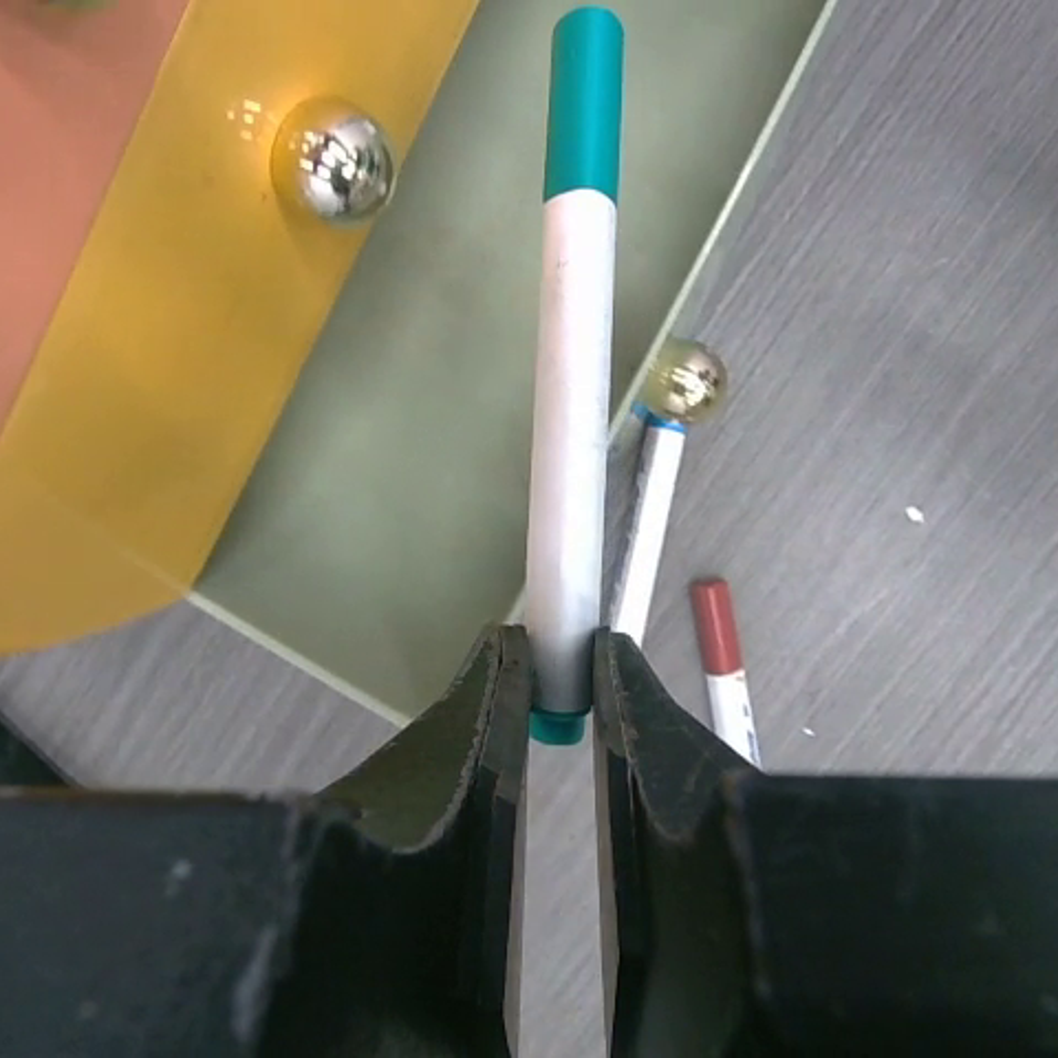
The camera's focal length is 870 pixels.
> What does the small chrome knob @ (329, 159) measure across? Reply in plain English.
Probably around 2.2 cm.
> From where the camera stands, is the small chrome knob @ (329, 159) or the red-capped marker @ (713, 600) closer? Reply in plain English.
The small chrome knob is the nearer one.
